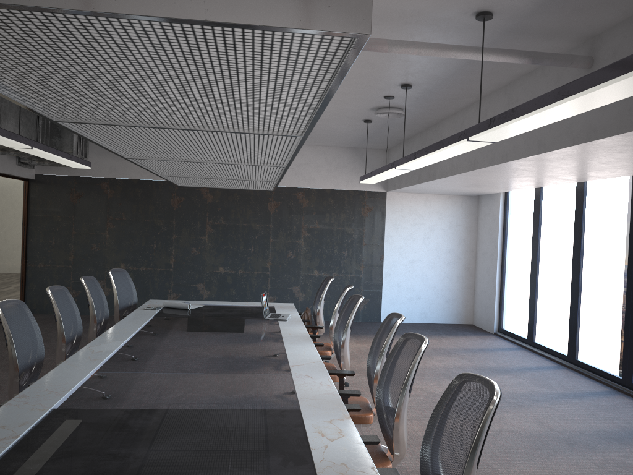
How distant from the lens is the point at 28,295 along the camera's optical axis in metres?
9.94

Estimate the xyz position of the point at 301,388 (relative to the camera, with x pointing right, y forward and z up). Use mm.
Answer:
(-94, 3539, -976)

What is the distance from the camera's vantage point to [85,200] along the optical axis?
10018 millimetres

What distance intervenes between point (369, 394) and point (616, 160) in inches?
134

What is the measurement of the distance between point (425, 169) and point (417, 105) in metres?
1.67

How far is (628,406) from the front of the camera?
596cm

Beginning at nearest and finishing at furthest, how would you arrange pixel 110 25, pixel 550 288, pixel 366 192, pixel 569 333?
pixel 110 25, pixel 569 333, pixel 550 288, pixel 366 192

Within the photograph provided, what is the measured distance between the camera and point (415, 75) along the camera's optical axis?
17.9ft

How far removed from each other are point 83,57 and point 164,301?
5167 millimetres

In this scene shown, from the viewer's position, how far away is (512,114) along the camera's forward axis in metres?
3.21

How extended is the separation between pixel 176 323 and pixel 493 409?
405 centimetres

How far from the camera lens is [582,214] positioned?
7.53 m

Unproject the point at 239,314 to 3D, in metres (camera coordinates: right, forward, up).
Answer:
(-0.89, 6.36, -0.89)

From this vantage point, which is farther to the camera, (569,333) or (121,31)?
(569,333)

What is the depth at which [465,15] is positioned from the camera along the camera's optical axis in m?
3.91

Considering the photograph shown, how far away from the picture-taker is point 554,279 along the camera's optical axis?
820 cm

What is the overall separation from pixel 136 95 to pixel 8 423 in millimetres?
1766

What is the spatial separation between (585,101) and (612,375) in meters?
5.32

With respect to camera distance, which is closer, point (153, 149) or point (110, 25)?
point (110, 25)

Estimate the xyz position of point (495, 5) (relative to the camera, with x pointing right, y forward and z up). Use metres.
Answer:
(1.21, 3.72, 1.57)

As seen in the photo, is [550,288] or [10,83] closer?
[10,83]

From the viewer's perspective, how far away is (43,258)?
995 centimetres

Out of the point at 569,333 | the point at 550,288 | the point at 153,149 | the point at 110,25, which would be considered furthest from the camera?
the point at 550,288
